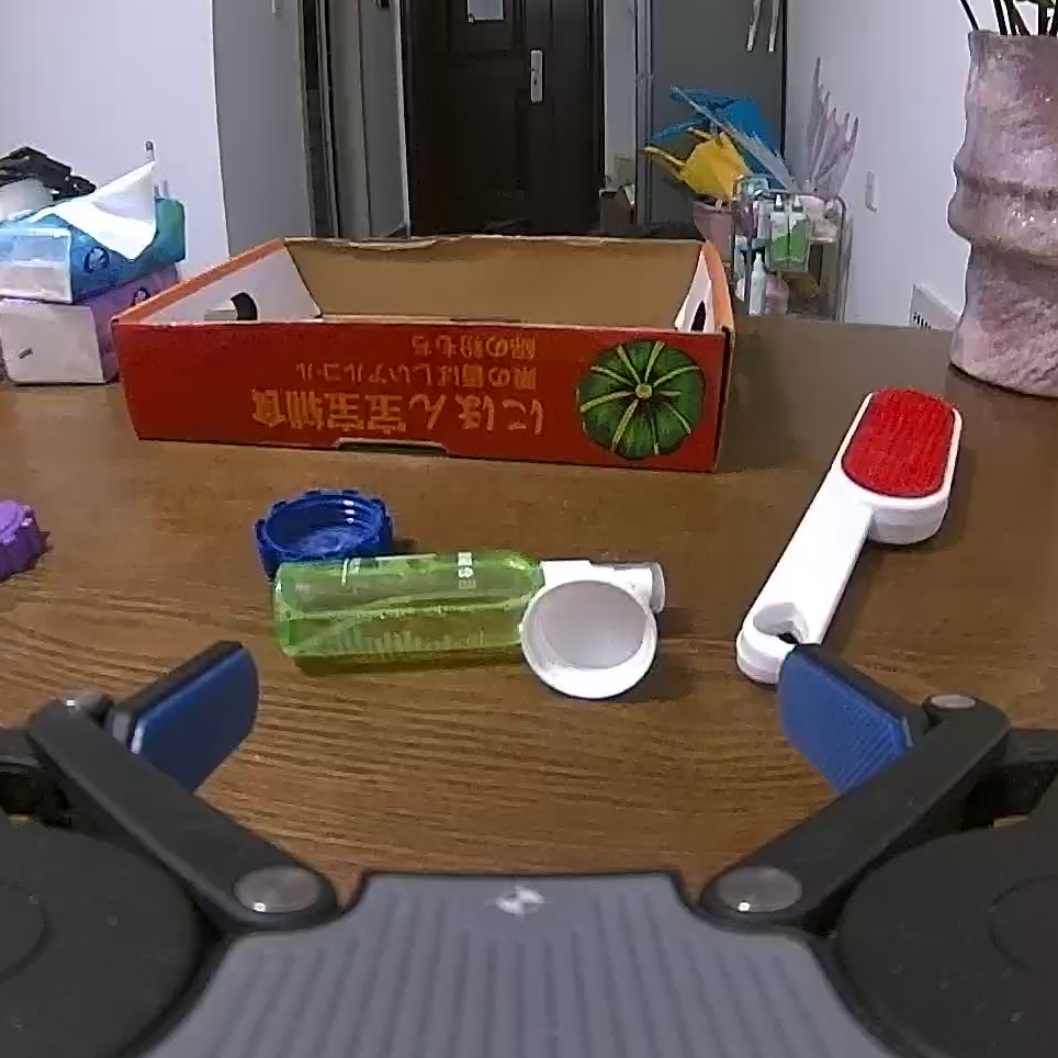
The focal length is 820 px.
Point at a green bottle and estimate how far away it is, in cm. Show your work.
Pixel: (456, 604)
Edge pixels: (466, 551), (471, 660)
Span in the image = sqrt((471 - 466)^2 + (660 - 551)^2) = 109 px
Real span: about 3.7 cm
Depth = focal length * real span / span in the image = 820 * 3.7 / 109 = 27.8 cm
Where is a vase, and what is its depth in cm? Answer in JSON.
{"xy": [1042, 202], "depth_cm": 42.0}
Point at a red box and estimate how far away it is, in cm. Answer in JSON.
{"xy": [474, 346], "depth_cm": 37.6}
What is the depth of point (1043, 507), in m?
0.347
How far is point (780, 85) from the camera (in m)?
2.698
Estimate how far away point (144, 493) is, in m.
0.379
